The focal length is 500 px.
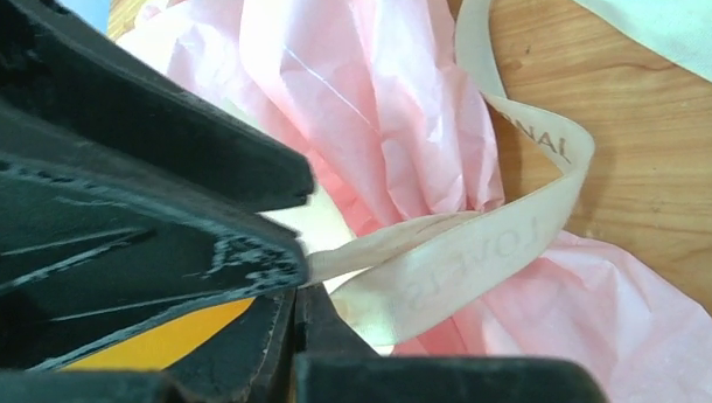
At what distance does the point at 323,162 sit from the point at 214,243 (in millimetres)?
128

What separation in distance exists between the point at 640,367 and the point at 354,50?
0.161 meters

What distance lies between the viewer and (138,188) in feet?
0.301

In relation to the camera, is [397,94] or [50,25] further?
[397,94]

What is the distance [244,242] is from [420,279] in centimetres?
6.3

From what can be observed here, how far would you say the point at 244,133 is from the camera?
0.131m

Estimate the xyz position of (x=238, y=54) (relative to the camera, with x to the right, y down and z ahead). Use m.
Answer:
(-0.064, -0.080, 0.270)

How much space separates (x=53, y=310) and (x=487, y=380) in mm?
108

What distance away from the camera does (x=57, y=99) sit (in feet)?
0.392

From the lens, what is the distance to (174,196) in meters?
0.096

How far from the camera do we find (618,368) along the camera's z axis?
0.167 m

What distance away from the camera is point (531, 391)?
0.034 metres

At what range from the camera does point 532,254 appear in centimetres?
16.9

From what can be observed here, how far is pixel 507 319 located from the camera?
0.186 meters

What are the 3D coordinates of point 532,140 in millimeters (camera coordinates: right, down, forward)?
(74, -25, 219)

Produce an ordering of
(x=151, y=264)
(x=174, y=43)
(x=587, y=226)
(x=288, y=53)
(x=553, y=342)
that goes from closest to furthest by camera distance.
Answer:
1. (x=151, y=264)
2. (x=553, y=342)
3. (x=587, y=226)
4. (x=288, y=53)
5. (x=174, y=43)

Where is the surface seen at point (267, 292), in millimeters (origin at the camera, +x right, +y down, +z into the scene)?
(-21, 22, 117)

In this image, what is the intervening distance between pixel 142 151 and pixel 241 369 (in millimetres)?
78

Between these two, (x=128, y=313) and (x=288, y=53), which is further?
(x=288, y=53)

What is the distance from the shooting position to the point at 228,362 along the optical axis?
0.077 m

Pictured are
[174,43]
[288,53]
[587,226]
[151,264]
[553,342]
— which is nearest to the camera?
[151,264]

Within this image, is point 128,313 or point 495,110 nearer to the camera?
point 128,313

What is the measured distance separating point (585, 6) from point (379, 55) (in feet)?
0.294
